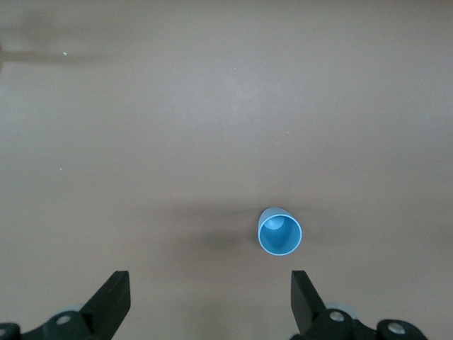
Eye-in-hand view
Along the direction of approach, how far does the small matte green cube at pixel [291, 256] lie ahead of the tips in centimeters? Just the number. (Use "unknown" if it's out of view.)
unknown
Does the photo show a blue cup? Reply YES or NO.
YES
